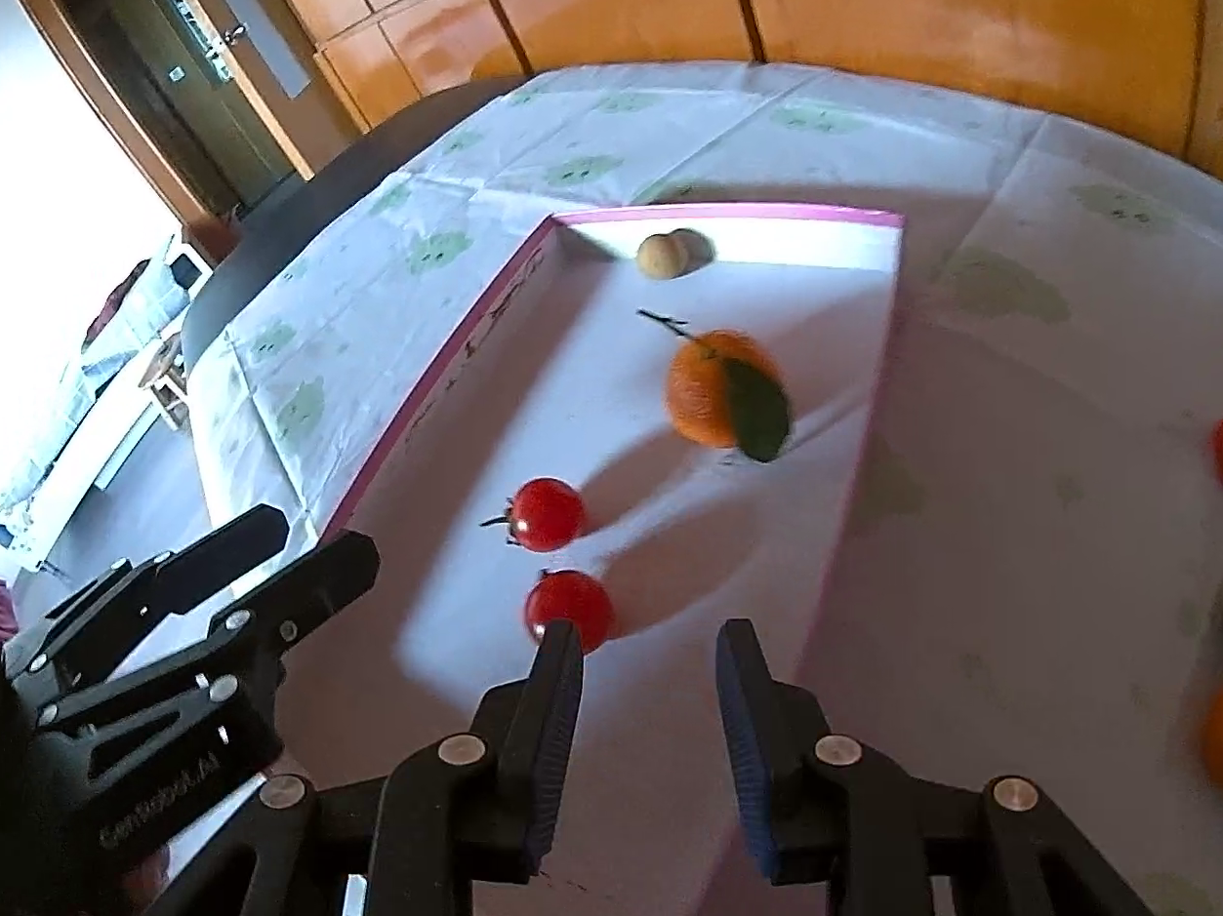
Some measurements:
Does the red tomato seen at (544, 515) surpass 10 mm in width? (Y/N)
Y.
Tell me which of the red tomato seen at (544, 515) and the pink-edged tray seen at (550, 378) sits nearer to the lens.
That would be the red tomato.
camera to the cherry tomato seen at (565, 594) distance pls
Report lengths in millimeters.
The depth is 177 mm.
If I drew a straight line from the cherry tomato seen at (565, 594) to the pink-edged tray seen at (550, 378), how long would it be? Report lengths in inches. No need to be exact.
Straight line: 5 in.
